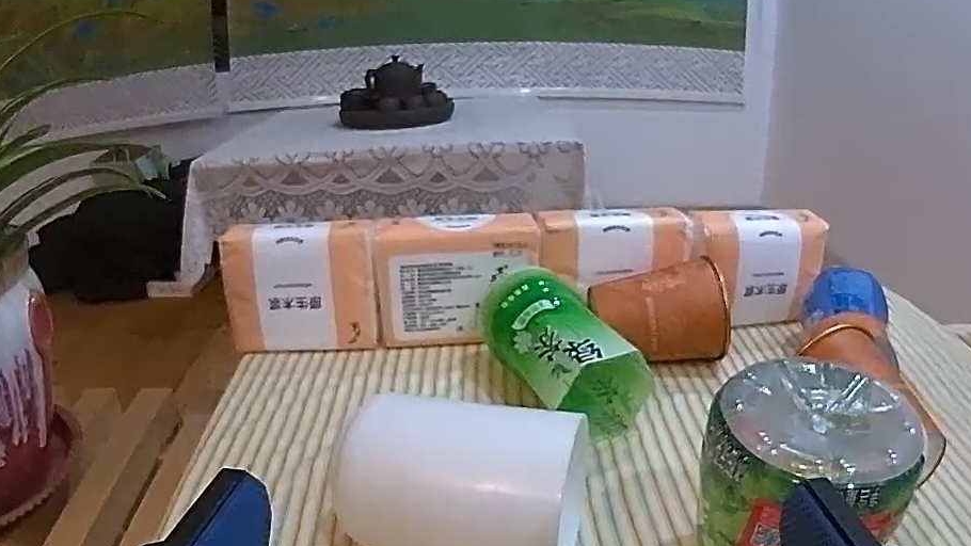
<question>In the picture, does the path from the white cup to the green bottle go down or up?</question>
<answer>Up</answer>
<question>In the robot's view, is the green bottle narrower than 14 cm?</question>
<answer>Yep</answer>
<question>would the green bottle travel farther from the camera or closer to it on its way to the white cup?</question>
<answer>Closer</answer>
